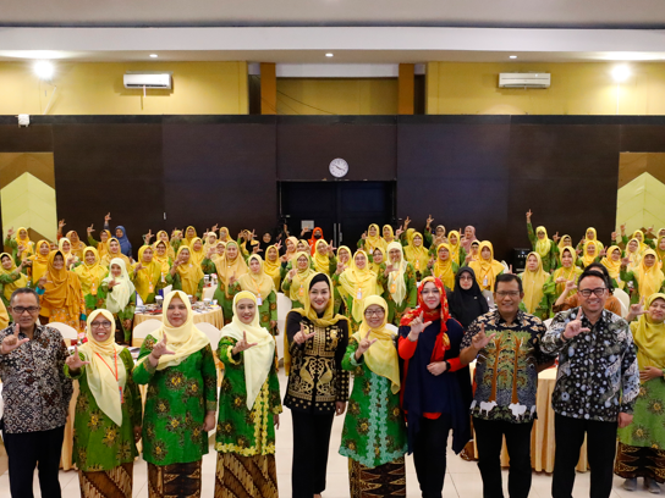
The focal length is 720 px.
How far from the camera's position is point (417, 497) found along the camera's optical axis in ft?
15.9

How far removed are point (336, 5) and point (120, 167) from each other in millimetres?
5911

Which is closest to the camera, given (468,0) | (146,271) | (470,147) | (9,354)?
(9,354)

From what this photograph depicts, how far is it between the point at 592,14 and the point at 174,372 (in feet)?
38.3

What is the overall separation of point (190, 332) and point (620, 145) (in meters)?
13.5

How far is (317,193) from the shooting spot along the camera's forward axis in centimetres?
1595

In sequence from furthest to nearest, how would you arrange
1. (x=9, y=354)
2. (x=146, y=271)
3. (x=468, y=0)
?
(x=468, y=0) → (x=146, y=271) → (x=9, y=354)

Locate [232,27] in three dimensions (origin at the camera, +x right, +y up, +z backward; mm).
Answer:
(-1894, 4218, -13908)

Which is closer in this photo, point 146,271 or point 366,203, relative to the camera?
point 146,271

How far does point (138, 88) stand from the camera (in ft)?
50.9

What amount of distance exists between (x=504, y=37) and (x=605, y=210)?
4.56 metres

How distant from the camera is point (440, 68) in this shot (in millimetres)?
15387

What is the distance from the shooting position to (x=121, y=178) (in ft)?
50.9

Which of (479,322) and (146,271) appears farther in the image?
(146,271)

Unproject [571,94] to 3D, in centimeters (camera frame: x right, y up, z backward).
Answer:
(517, 333, -1559)

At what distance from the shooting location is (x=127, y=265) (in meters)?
9.30

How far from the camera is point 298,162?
50.8ft

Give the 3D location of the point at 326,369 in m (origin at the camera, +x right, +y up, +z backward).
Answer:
(-0.03, -0.74, -4.33)

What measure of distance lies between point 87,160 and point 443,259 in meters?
9.01

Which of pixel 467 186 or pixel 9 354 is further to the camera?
pixel 467 186

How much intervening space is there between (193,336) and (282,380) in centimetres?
375

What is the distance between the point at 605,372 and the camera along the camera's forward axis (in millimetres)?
4086

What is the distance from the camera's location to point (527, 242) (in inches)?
625
